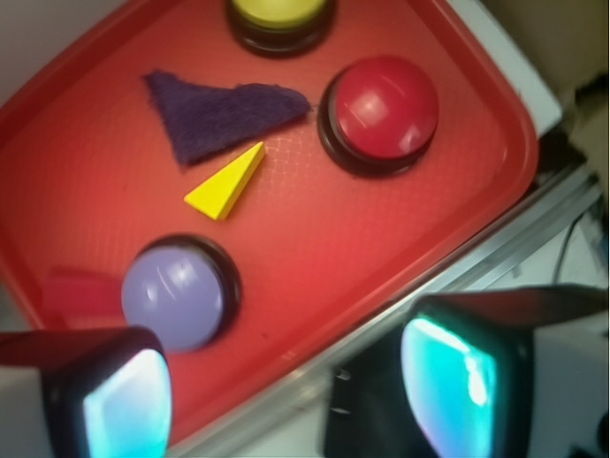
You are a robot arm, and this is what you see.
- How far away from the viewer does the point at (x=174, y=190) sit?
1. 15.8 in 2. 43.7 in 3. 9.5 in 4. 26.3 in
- 3
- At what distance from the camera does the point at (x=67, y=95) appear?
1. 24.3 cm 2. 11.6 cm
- 1
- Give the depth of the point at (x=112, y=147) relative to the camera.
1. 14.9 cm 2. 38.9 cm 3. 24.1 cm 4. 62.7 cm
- 3
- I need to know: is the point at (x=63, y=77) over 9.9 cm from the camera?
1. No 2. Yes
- 2
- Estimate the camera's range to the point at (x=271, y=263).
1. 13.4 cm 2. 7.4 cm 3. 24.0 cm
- 3
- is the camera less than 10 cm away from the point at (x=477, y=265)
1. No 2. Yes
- 1
